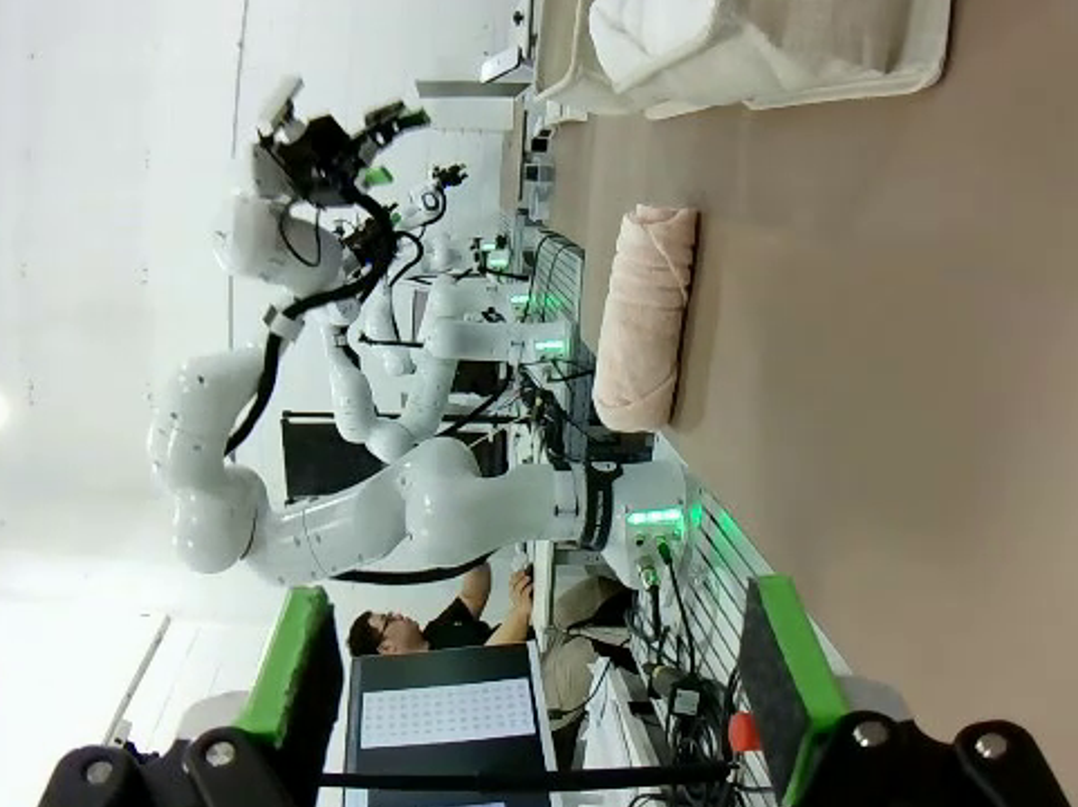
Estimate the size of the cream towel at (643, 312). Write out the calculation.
True span ≈ 21.1 cm
Edge pixels: (627, 430), (659, 208)
Apparent span = sqrt((659 - 627)^2 + (430 - 208)^2) = 224 px
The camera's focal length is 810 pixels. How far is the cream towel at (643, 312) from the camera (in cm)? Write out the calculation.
Depth = focal length * true span / apparent span = 810 * 21.1 / 224 = 76.3 cm
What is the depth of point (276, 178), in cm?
88.7
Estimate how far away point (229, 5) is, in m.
4.28
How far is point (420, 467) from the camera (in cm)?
104.8
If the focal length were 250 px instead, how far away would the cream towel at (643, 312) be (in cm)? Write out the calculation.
Depth = focal length * true span / apparent span = 250 * 21.1 / 224 = 23.5 cm
